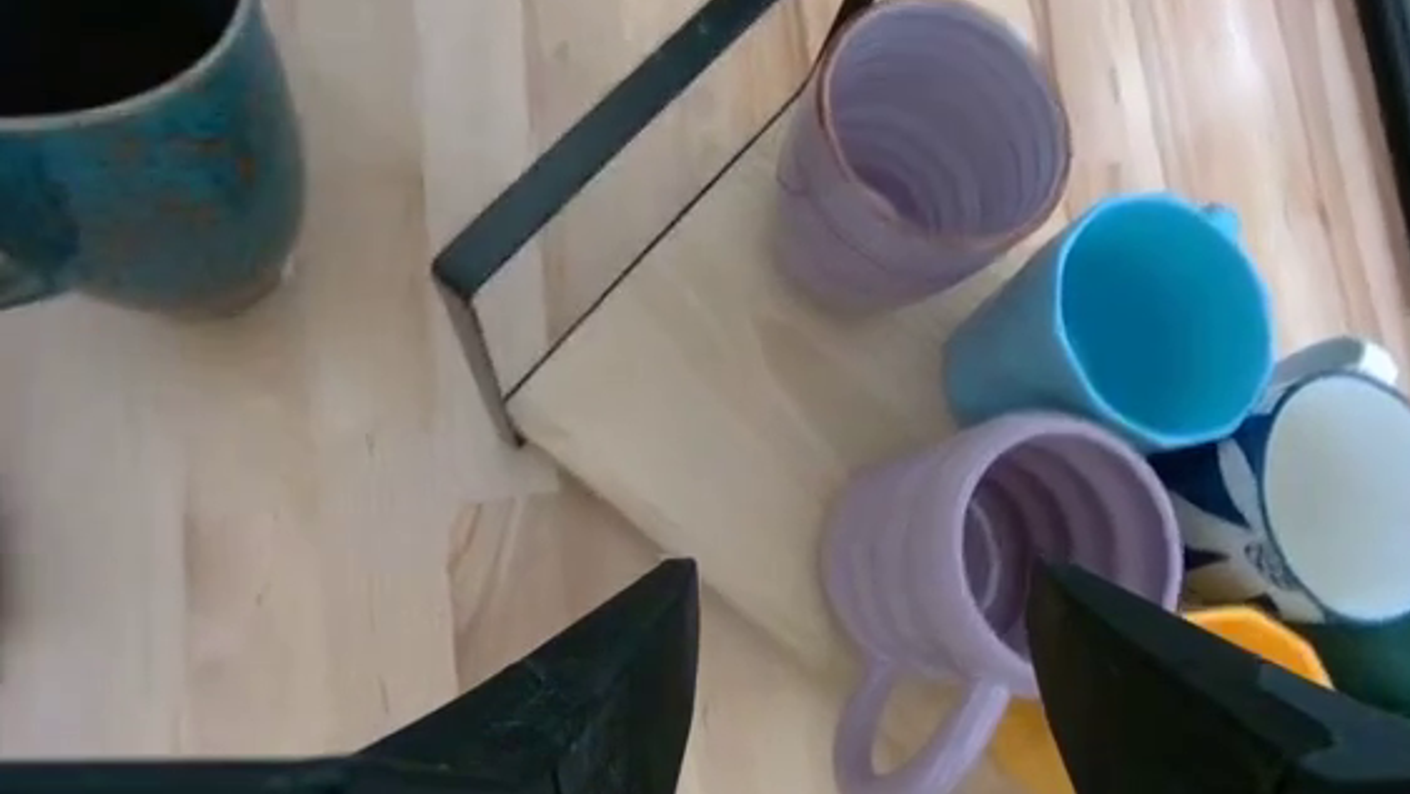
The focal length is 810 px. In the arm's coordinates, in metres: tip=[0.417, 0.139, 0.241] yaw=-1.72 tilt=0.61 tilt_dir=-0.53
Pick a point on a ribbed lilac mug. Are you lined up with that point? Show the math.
Ribbed lilac mug: pixel (927, 151)
Going straight down, the gripper lands at: (670, 602)
Offset right in the picture ≈ 0.081 m
Offset up in the picture ≈ 0.170 m
Picture right, in the arm's axes = (cos(yaw), sin(yaw)) = (cos(-1.72), sin(-1.72)) = (-0.149, -0.989)
Picture up, in the arm's axes = (-sin(yaw), cos(yaw)) = (0.989, -0.149)
Move = offset right · picture right + offset up · picture up = 0.081 · (-0.149, -0.989) + 0.170 · (0.989, -0.149) = (0.156, -0.105) m
Goal = tip + move = (0.417, 0.139) + (0.156, -0.105) = (0.573, 0.034) m
Length of the move = √(0.156² + (-0.105)²) = 0.188 m
Lined up (within 0.02 m)? 0.188 ≥ 0.02, so no
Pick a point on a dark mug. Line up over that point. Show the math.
Dark mug: pixel (154, 176)
Going straight down, the gripper lands at: (670, 602)
Offset right in the picture ≈ -0.158 m
Offset up in the picture ≈ 0.112 m
Picture right, in the arm's axes = (cos(yaw), sin(yaw)) = (cos(-1.72), sin(-1.72)) = (-0.149, -0.989)
Picture up, in the arm's axes = (-sin(yaw), cos(yaw)) = (0.989, -0.149)
Move = offset right · picture right + offset up · picture up = -0.158 · (-0.149, -0.989) + 0.112 · (0.989, -0.149) = (0.134, 0.140) m
Goal = tip + move = (0.417, 0.139) + (0.134, 0.140) = (0.551, 0.279) m
Length of the move = √(0.134² + 0.140²) = 0.194 m
Already lined up (within 0.02 m)? 0.194 ≥ 0.02, so no
